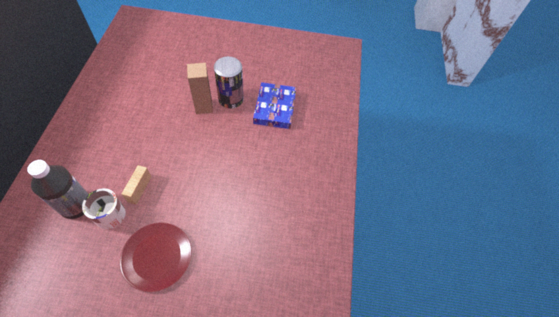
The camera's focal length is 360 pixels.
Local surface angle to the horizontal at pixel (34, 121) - 90°
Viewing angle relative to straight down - 32°
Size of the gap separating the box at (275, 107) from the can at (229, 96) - 38 millimetres
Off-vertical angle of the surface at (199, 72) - 90°
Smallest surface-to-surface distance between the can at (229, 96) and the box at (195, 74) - 17 millimetres
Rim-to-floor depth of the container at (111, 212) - 56 millimetres
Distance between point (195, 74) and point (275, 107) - 213 millimetres
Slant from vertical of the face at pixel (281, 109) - 90°
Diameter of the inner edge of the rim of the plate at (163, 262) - 136 millimetres
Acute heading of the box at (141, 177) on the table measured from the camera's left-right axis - 74°
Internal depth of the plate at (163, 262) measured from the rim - 7 millimetres
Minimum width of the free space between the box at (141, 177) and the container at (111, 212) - 10 millimetres
